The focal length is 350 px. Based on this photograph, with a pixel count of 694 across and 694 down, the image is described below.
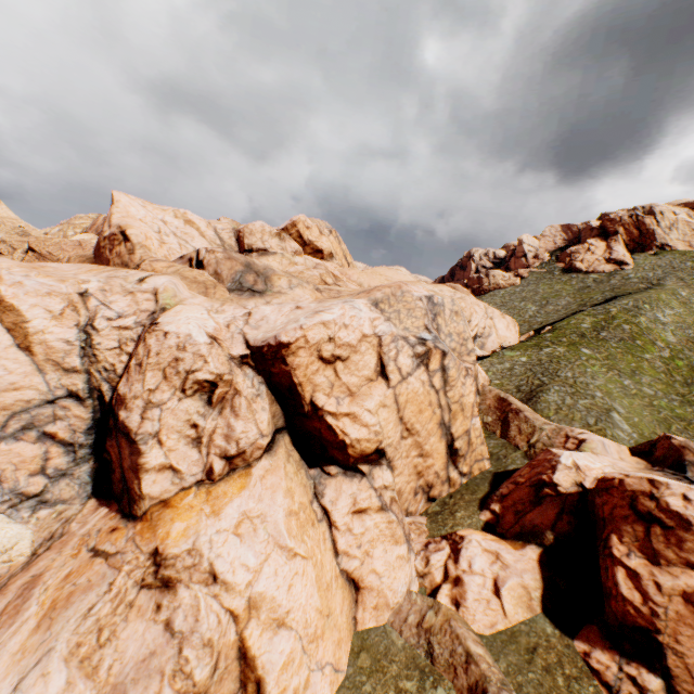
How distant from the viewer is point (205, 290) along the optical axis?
27.3 meters

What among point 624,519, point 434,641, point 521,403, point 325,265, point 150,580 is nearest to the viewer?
point 150,580

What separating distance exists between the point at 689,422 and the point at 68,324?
4973 centimetres

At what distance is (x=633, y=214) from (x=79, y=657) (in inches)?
4089

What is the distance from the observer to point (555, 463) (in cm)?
2266

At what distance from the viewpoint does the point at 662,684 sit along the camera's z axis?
43.3 ft

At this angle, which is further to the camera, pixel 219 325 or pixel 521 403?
pixel 521 403

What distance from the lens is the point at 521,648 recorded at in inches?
608

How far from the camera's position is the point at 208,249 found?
1136 inches

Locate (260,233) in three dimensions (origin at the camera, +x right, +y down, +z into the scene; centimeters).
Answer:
(-1037, -1363, 4175)

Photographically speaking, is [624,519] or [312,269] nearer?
[624,519]

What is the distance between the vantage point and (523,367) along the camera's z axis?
40.5 metres

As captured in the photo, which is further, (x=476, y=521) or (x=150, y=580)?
(x=476, y=521)

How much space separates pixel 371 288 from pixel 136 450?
19.4 meters

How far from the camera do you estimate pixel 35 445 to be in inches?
774

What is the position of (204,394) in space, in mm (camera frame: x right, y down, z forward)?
(-7570, 2504, 18422)

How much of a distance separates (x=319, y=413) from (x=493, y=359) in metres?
31.1

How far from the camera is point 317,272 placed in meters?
35.0

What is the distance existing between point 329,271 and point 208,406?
2233 cm

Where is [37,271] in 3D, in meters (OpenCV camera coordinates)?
(-19.03, -4.63, 21.33)

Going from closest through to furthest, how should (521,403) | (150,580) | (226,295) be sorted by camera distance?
1. (150,580)
2. (226,295)
3. (521,403)

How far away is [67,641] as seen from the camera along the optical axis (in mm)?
12188

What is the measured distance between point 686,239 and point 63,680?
10616 centimetres
